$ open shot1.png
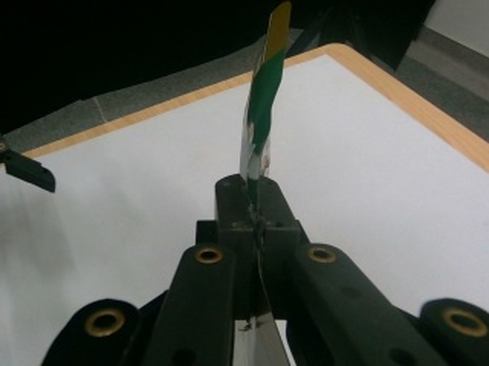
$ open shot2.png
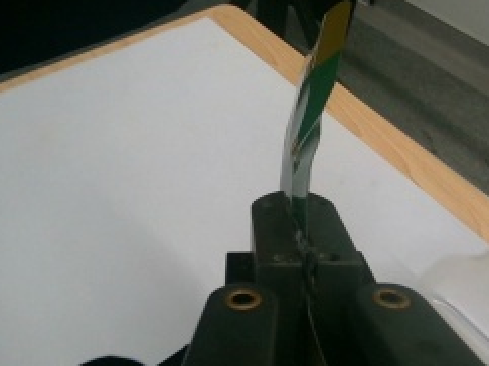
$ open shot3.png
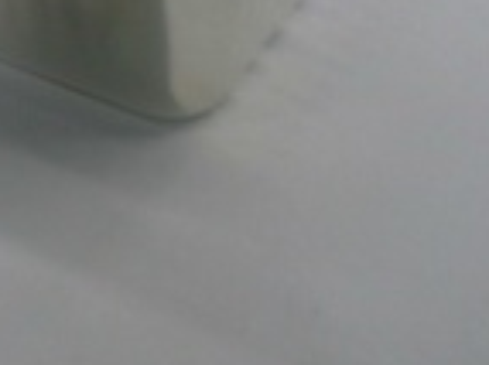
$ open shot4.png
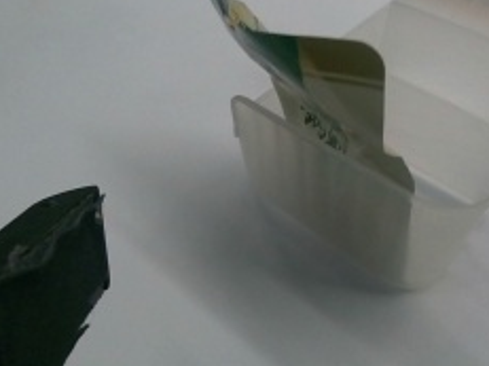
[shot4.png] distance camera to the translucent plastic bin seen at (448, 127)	32.4 centimeters
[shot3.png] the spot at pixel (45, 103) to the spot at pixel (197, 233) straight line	8.2 centimeters
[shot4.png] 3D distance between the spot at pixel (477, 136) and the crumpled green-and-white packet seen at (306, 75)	22.6 centimeters
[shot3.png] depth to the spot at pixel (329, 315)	22.9 centimeters
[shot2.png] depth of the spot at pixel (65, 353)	29.1 centimeters
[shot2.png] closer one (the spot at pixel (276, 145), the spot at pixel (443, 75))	the spot at pixel (276, 145)
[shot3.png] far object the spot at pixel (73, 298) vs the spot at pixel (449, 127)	the spot at pixel (449, 127)
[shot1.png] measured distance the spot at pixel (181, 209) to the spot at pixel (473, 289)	25.5 centimeters
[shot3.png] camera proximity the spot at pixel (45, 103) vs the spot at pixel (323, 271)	the spot at pixel (323, 271)
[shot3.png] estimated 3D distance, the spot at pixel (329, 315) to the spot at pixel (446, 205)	6.4 centimeters
